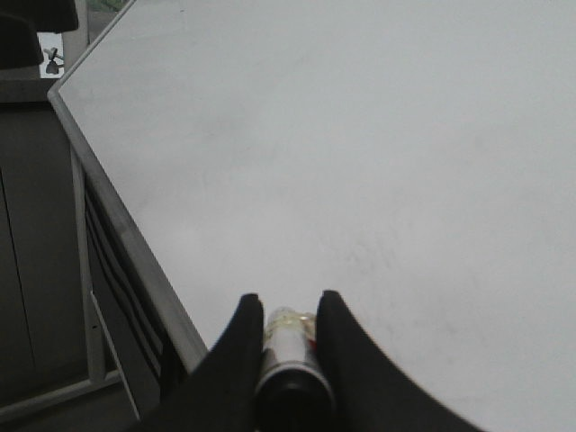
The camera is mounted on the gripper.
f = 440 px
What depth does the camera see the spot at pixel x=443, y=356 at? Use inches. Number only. 9.0
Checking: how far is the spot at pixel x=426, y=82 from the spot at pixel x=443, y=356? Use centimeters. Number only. 18.7
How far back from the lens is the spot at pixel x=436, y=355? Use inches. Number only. 9.0
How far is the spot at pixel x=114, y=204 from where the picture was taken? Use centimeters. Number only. 45.4
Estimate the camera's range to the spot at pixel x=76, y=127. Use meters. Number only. 0.594
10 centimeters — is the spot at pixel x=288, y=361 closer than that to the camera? Yes
